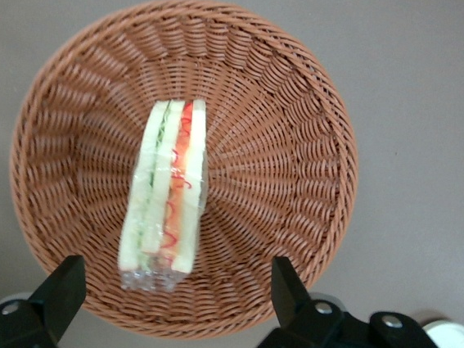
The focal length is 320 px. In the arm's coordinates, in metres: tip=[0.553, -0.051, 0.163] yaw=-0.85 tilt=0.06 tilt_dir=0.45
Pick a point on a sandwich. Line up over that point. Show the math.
Sandwich: at (166, 196)
Where the gripper would land: (184, 229)
Error right in the image ≈ -0.013 m
Error up in the image ≈ 0.020 m
Image right, in the arm's axes = (cos(yaw), sin(yaw)) = (cos(-0.85), sin(-0.85)) = (0.660, -0.751)
Image up, in the arm's axes = (-sin(yaw), cos(yaw)) = (0.751, 0.660)
Move = error right * image right + error up * image up = -0.013 * (0.660, -0.751) + 0.020 * (0.751, 0.660) = (0.006, 0.023) m
Goal = tip + move = (0.553, -0.051) + (0.006, 0.023) = (0.559, -0.028) m
Length of the move = sqrt(0.006^2 + 0.023^2) = 0.024 m
Lined up before the move (within 0.02 m)? 0.024 >= 0.02, so no
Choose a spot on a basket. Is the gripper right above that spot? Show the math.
Basket: at (268, 122)
Where the gripper would land: (184, 229)
Error right in the image ≈ 0.076 m
Error up in the image ≈ 0.072 m
Image right, in the arm's axes = (cos(yaw), sin(yaw)) = (cos(-0.85), sin(-0.85)) = (0.660, -0.751)
Image up, in the arm's axes = (-sin(yaw), cos(yaw)) = (0.751, 0.660)
Move = error right * image right + error up * image up = 0.076 * (0.660, -0.751) + 0.072 * (0.751, 0.660) = (0.104, -0.010) m
Goal = tip + move = (0.553, -0.051) + (0.104, -0.010) = (0.657, -0.061) m
Length of the move = sqrt(0.104^2 + (-0.010)^2) = 0.104 m
Lined up (within 0.02 m)? 0.104 >= 0.02, so no
